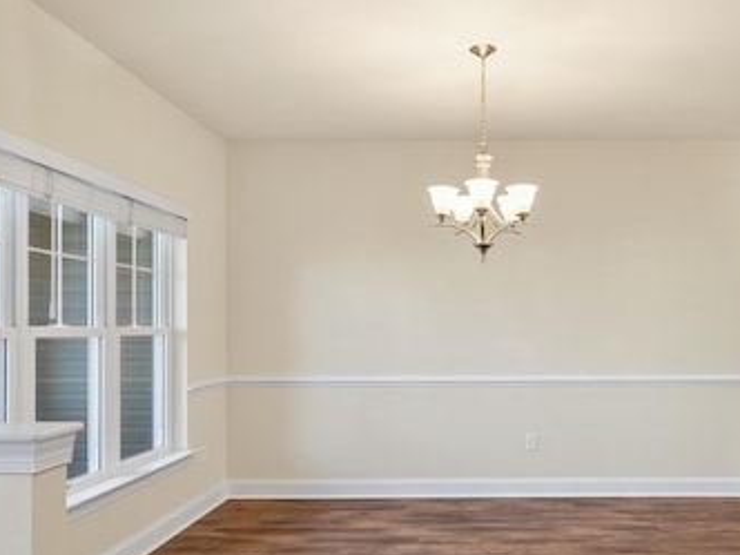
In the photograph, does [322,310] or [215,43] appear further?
[322,310]

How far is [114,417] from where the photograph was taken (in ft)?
14.1

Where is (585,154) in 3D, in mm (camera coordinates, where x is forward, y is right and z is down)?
(5514, 1616, -912)

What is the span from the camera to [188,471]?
16.5 feet

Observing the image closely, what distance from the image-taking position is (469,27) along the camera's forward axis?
135 inches

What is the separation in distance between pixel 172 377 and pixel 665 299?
3490 millimetres

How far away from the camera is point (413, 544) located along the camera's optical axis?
4316 mm

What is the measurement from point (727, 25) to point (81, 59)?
3.01 metres

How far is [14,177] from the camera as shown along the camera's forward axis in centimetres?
332

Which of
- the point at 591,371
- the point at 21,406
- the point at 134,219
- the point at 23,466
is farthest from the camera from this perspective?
the point at 591,371

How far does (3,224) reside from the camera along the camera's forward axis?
3.43 meters

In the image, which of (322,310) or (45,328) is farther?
(322,310)

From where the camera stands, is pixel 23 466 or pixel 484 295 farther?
pixel 484 295

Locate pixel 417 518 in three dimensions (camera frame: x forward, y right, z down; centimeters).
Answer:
(491, 33, 159)

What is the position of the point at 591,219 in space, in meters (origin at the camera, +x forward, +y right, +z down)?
(5.46, 1.66, -0.43)

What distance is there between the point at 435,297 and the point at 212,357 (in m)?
1.65

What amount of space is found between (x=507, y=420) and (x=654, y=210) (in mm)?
1906

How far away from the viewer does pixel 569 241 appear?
548 centimetres

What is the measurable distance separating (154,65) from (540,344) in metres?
3.14

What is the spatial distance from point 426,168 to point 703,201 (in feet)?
6.78

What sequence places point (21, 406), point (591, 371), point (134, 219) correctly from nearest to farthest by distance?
1. point (21, 406)
2. point (134, 219)
3. point (591, 371)

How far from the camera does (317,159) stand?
579 centimetres

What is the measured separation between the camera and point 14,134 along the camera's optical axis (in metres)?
3.28
